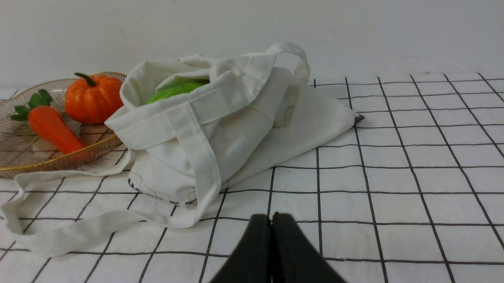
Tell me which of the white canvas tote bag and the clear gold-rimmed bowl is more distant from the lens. The clear gold-rimmed bowl
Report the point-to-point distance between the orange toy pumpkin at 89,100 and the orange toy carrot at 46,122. ~60 mm
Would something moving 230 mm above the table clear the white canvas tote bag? Yes
